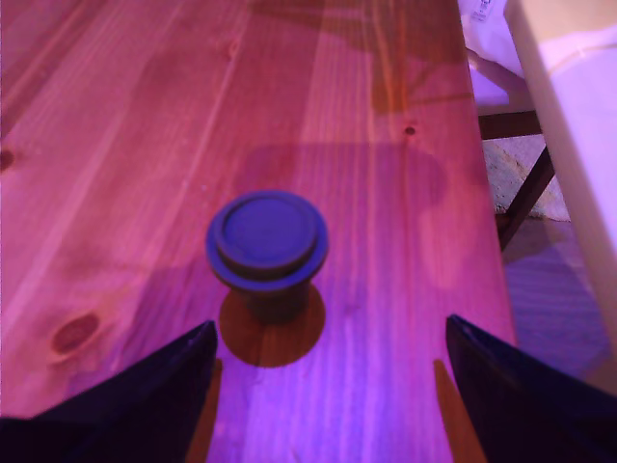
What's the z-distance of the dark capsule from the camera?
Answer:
Estimated at 12.2 cm.
